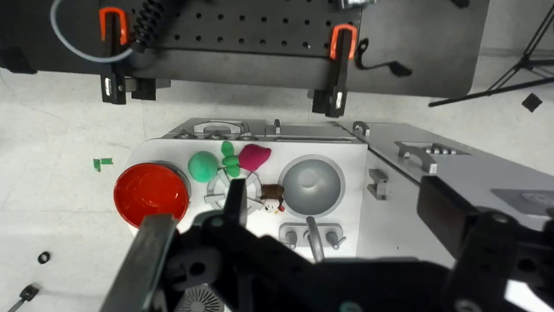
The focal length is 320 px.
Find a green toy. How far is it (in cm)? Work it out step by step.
Position in the image: (202, 164)
Edges: (192, 177), (214, 155)
Apparent span = sqrt((214 - 192)**2 + (177 - 155)**2) = 31 px
True span ~ 6.7 cm
Depth = focal length * true span / apparent span = 320 * 6.7 / 31 = 69.2 cm
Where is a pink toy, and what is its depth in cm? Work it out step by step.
Position in the image: (254, 154)
Edges: (250, 171), (256, 145)
Apparent span = sqrt((256 - 250)**2 + (171 - 145)**2) = 27 px
True span ~ 6.0 cm
Depth = focal length * true span / apparent span = 320 * 6.0 / 27 = 71.1 cm
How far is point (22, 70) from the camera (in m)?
0.402
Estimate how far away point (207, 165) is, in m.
0.691
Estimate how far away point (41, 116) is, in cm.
118.9
